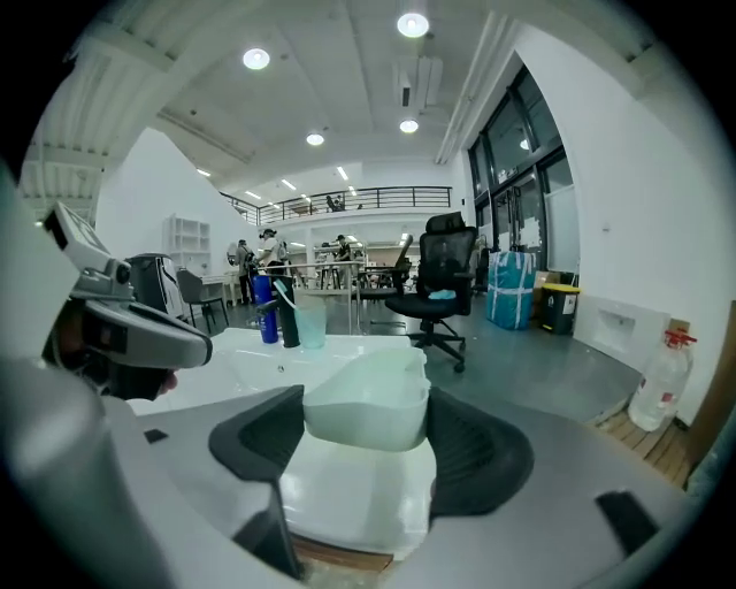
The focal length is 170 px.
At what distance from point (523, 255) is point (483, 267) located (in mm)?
2501

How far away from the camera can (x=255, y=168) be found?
14.899ft

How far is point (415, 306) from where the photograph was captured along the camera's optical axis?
1.052m

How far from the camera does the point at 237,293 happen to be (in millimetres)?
3550

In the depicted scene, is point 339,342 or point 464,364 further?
point 464,364

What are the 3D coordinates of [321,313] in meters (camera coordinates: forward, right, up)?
(0.387, -0.108, -0.026)

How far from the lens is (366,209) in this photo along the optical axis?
499.5cm

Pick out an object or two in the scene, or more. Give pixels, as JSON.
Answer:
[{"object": "tray", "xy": [365, 403]}]

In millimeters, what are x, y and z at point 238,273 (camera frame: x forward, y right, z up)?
(3377, -2955, 655)

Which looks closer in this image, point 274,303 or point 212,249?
point 274,303

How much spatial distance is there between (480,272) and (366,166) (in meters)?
4.916

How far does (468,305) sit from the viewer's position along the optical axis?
3.317 feet

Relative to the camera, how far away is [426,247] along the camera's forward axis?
1442mm

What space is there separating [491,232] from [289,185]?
6.524m

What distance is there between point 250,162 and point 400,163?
5150 millimetres

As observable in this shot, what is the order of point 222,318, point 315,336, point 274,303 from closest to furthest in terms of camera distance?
point 274,303 < point 315,336 < point 222,318

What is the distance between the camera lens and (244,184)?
4.901 meters

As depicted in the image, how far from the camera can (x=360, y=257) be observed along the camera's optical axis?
5.923m
